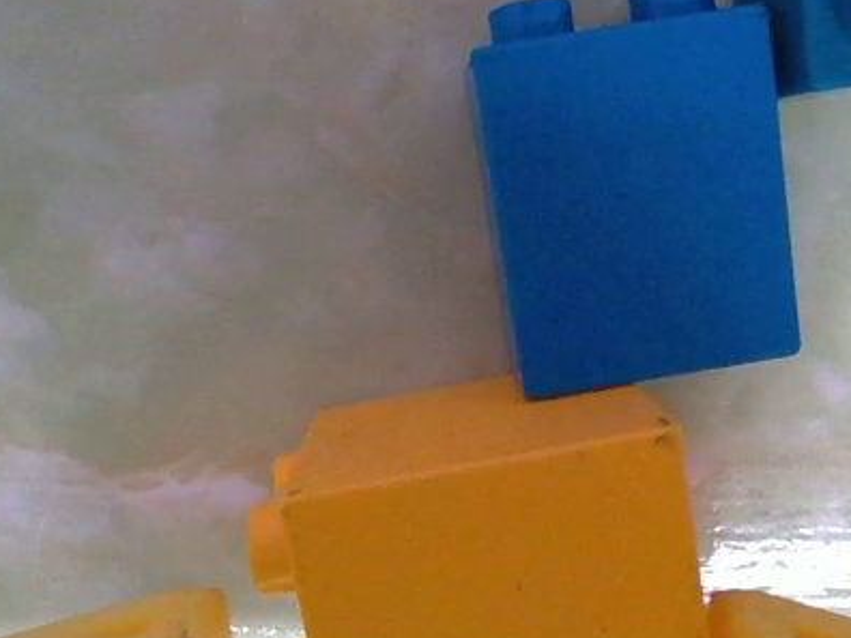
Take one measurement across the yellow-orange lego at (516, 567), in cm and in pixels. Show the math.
Real size: about 3.7 cm
Endpoints: (302, 608), (692, 535)
Apparent size = sqrt((692 - 302)^2 + (608 - 535)^2) = 397 px
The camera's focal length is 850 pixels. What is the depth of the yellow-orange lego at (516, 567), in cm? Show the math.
Depth = focal length * real size / apparent size = 850 * 3.7 / 397 = 7.9 cm
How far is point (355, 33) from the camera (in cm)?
10.1
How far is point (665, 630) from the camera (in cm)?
8.0
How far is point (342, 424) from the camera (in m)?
0.101
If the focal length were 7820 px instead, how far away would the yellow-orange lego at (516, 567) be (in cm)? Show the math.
Depth = focal length * real size / apparent size = 7820 * 3.7 / 397 = 72.9 cm
